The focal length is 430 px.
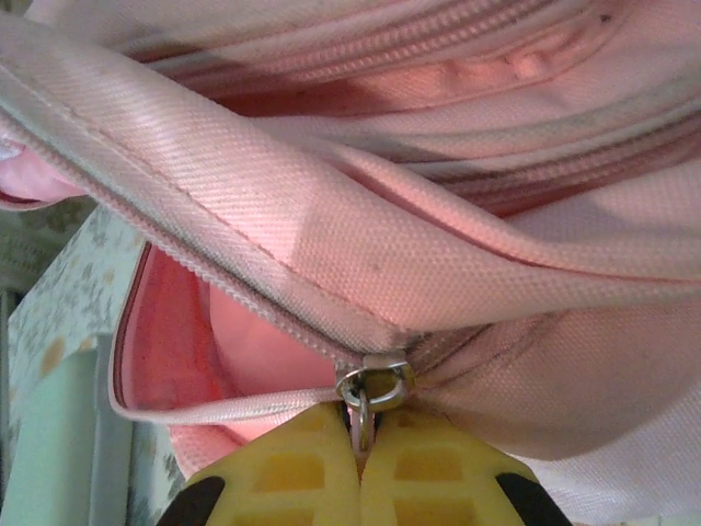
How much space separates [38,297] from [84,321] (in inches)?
5.20

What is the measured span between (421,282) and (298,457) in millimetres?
35

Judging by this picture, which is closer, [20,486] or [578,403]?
[578,403]

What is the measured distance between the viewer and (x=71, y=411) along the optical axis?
26.2cm

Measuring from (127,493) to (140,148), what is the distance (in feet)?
0.885

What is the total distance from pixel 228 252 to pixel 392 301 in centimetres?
3.1

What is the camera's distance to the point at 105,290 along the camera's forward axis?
0.390 metres

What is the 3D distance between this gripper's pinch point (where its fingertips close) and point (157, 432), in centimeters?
23.7

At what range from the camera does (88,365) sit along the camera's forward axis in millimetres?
280

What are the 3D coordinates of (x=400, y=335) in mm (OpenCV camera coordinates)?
(8, 13, 76)

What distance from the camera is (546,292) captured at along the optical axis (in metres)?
0.073

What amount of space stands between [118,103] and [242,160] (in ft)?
0.090

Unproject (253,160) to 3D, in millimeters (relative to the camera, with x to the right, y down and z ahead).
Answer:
(-17, -18, 74)

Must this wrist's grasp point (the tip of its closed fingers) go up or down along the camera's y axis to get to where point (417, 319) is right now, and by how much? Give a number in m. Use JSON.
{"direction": "up", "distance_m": 0.026}

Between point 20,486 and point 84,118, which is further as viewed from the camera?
point 20,486

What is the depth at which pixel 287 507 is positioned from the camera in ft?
0.187

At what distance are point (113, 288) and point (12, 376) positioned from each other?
16.4 centimetres

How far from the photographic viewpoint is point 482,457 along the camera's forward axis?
0.067 meters

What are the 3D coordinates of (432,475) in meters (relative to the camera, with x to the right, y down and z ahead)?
(0.012, 0.032, 0.065)

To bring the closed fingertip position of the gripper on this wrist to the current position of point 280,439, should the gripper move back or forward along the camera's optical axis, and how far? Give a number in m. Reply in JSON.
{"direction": "back", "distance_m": 0.020}

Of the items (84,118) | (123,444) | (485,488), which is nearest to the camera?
(485,488)

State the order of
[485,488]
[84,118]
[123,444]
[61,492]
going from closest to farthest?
[485,488] → [84,118] → [61,492] → [123,444]

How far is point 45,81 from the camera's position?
79 millimetres

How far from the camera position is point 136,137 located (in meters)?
0.077

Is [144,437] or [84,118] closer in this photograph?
[84,118]

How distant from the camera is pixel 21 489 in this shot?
0.254 metres

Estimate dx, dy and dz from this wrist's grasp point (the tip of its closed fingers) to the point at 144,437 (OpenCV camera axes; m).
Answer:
(-0.140, 0.081, 0.188)
